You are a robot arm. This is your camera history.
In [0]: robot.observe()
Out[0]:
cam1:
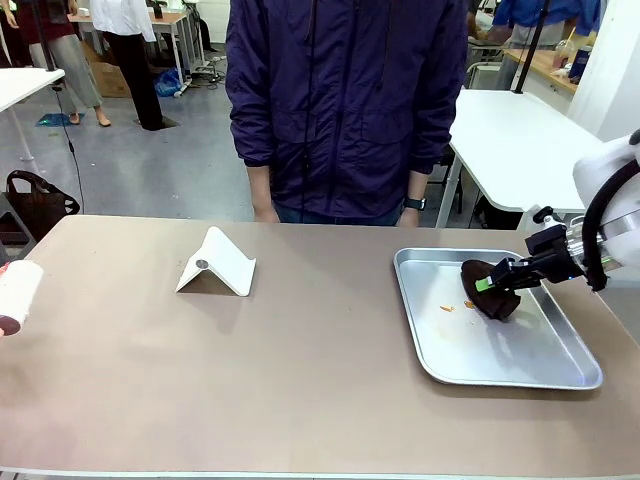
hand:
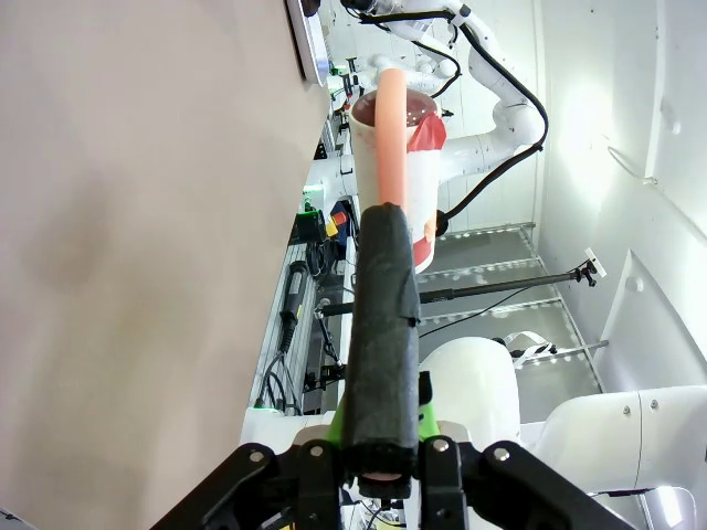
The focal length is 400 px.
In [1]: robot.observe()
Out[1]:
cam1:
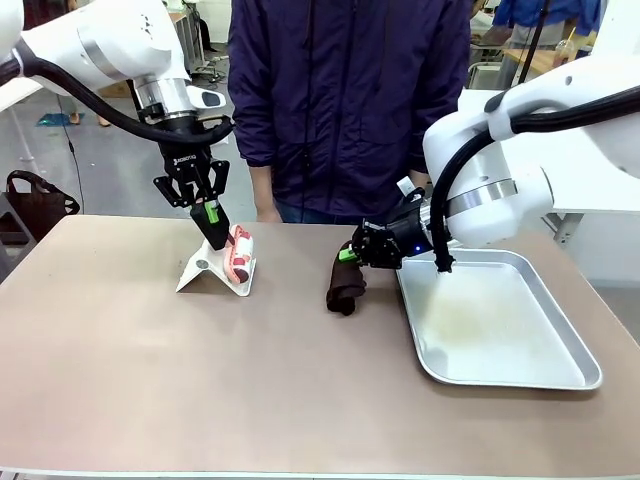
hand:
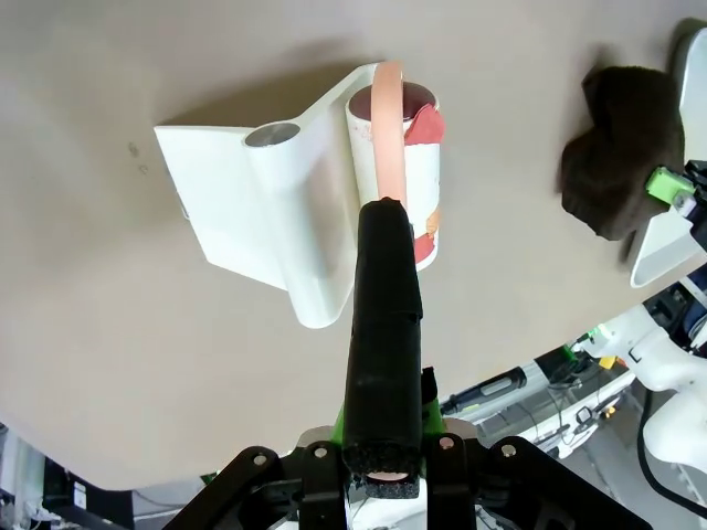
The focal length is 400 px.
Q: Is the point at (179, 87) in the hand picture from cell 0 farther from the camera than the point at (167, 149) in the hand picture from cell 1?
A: yep
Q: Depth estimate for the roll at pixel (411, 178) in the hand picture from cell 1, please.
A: ~18 cm
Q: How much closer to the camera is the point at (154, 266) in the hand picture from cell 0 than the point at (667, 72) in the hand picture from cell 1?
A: 6 cm
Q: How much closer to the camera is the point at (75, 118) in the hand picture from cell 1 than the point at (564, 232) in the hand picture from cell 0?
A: 335 cm
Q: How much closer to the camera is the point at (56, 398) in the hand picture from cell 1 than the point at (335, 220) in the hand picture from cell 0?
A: 98 cm
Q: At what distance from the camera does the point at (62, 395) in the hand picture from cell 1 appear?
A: ~31 cm
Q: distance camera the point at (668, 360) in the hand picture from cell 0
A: ~201 cm
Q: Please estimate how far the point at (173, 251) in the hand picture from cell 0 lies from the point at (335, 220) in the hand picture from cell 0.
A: ~105 cm
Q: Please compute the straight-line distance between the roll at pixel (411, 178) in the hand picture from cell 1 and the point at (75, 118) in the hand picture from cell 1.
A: ~19 cm
